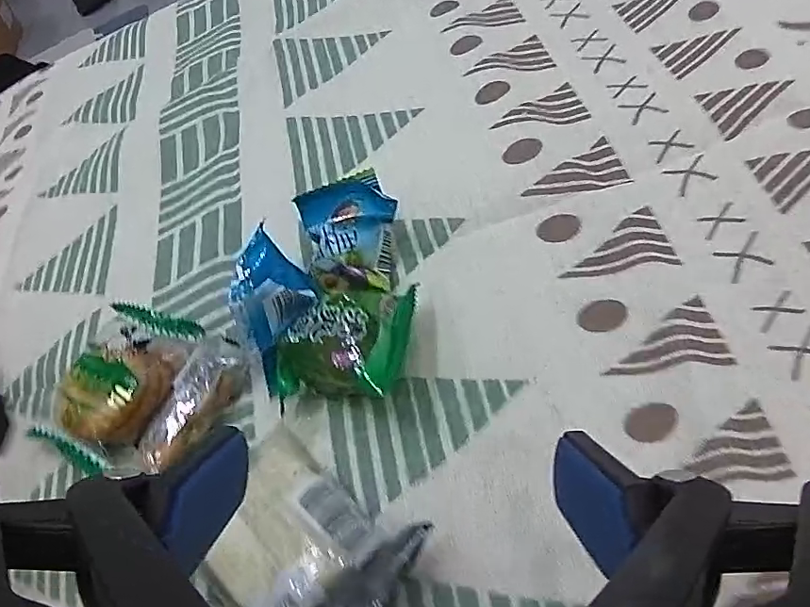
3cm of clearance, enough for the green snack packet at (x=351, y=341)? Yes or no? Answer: No
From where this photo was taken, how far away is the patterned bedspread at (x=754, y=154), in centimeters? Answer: 26.6cm
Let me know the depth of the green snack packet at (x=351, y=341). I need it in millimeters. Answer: 237mm
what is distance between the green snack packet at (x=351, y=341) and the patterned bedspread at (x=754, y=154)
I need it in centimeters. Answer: 18.3cm
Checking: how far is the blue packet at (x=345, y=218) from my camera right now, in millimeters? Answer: 281mm
